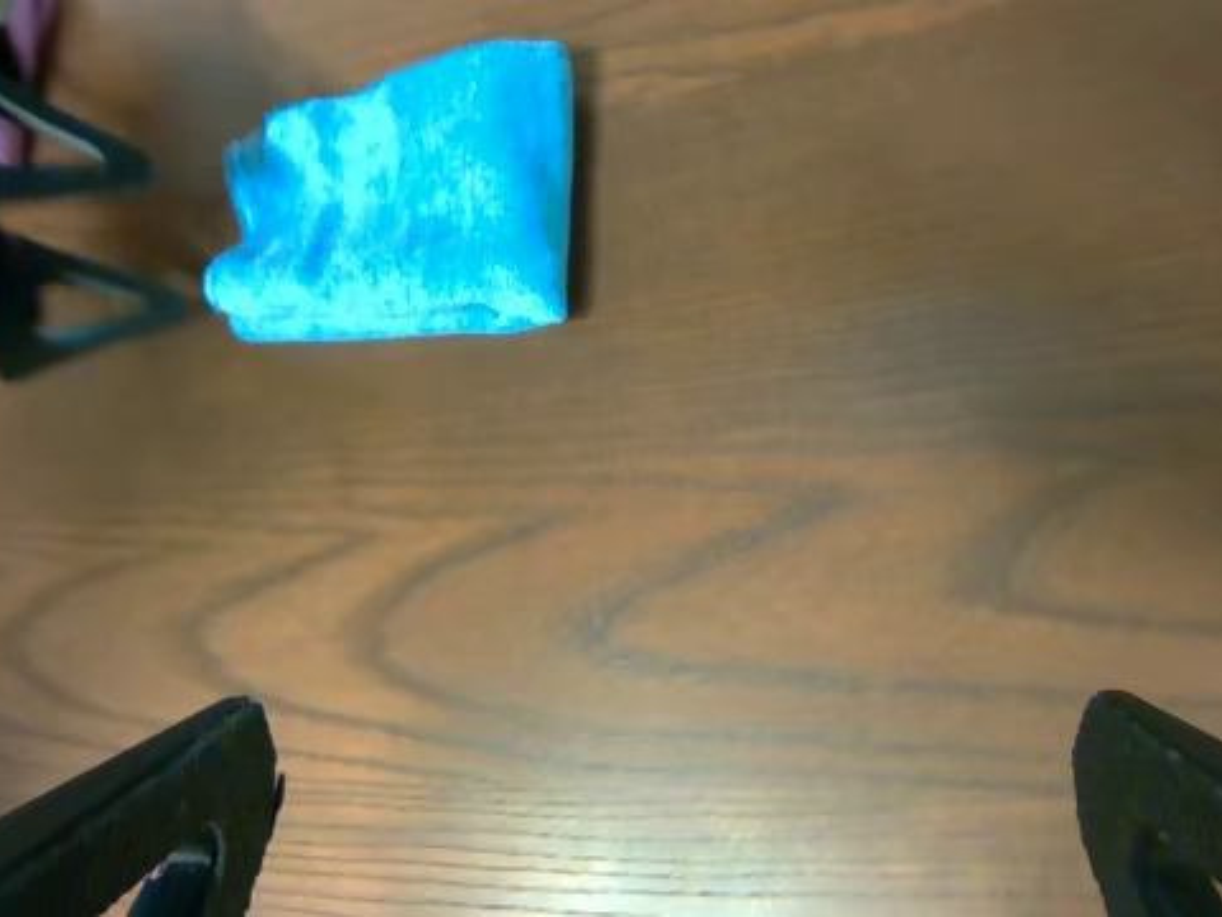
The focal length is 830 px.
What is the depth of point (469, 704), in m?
0.309
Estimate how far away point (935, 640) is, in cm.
26.4
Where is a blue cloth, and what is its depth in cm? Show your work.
Position in the image: (400, 182)
Edge pixels: (388, 77), (388, 337)
Span in the image = 337 - 77 = 260 px
True span ≈ 10.9 cm
Depth = focal length * true span / span in the image = 830 * 10.9 / 260 = 34.8 cm
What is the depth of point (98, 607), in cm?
38.1
